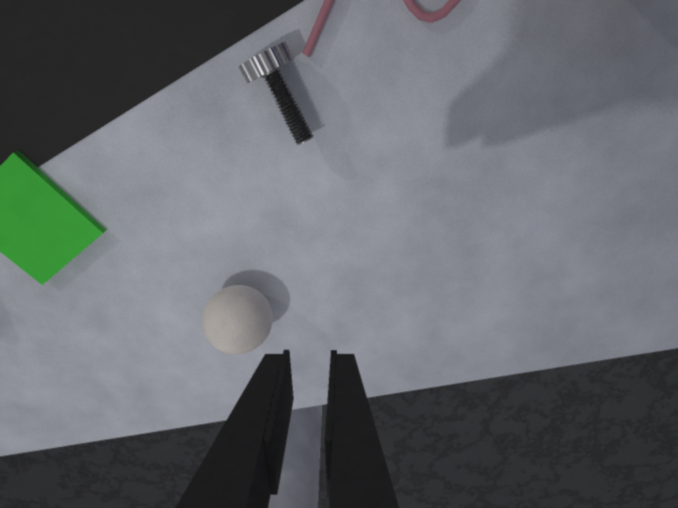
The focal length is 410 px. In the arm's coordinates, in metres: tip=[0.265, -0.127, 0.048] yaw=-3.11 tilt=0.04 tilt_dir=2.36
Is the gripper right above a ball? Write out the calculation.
Ball: at (237, 319)
Going straight down, the gripper lands at: (326, 191)
Error right in the picture ≈ -0.049 m
Error up in the picture ≈ -0.059 m
Picture right, in the arm's axes = (cos(yaw), sin(yaw)) = (cos(-3.11), sin(-3.11)) = (-1.000, -0.032)
Picture up, in the arm's axes = (-sin(yaw), cos(yaw)) = (0.032, -1.000)
Move = error right × picture right + error up × picture up = -0.049 × (-1.000, -0.032) + (-0.059) × (0.032, -1.000) = (0.047, 0.061) m
Goal = tip + move = (0.265, -0.127) + (0.047, 0.061) = (0.312, -0.066) m
Distance to move = √(0.047² + 0.061²) = 0.077 m
Lined up (within 0.02 m)? 0.077 ≥ 0.02, so no
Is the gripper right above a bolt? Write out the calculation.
Bolt: at (269, 71)
Going straight down, the gripper lands at: (326, 191)
Error right in the picture ≈ -0.021 m
Error up in the picture ≈ 0.062 m
Picture right, in the arm's axes = (cos(yaw), sin(yaw)) = (cos(-3.11), sin(-3.11)) = (-1.000, -0.032)
Picture up, in the arm's axes = (-sin(yaw), cos(yaw)) = (0.032, -1.000)
Move = error right × picture right + error up × picture up = -0.021 × (-1.000, -0.032) + 0.062 × (0.032, -1.000) = (0.023, -0.061) m
Goal = tip + move = (0.265, -0.127) + (0.023, -0.061) = (0.288, -0.188) m
Distance to move = √(0.023² + (-0.061)²) = 0.065 m
Lined up (within 0.02 m)? 0.065 ≥ 0.02, so no
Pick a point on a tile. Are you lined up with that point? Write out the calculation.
Tile: at (40, 220)
Going straight down, the gripper lands at: (326, 191)
Error right in the picture ≈ -0.158 m
Error up in the picture ≈ -0.012 m
Picture right, in the arm's axes = (cos(yaw), sin(yaw)) = (cos(-3.11), sin(-3.11)) = (-1.000, -0.032)
Picture up, in the arm's axes = (-sin(yaw), cos(yaw)) = (0.032, -1.000)
Move = error right × picture right + error up × picture up = -0.158 × (-1.000, -0.032) + (-0.012) × (0.032, -1.000) = (0.158, 0.017) m
Goal = tip + move = (0.265, -0.127) + (0.158, 0.017) = (0.423, -0.110) m
Distance to move = √(0.158² + 0.017²) = 0.159 m
Lined up (within 0.02 m)? 0.159 ≥ 0.02, so no
